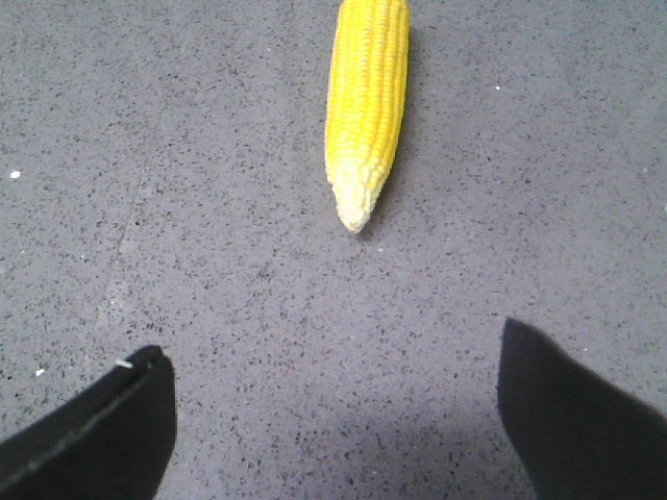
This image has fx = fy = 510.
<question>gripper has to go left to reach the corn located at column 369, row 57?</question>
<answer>no</answer>
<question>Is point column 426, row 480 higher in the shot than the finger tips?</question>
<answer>no</answer>
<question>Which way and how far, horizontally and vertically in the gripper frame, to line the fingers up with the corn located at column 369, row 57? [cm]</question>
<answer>right 1.9cm; up 6.4cm</answer>
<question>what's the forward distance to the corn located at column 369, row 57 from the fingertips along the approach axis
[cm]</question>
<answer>approx. 22.9cm</answer>
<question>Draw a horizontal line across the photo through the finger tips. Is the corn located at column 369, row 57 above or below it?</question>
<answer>above</answer>
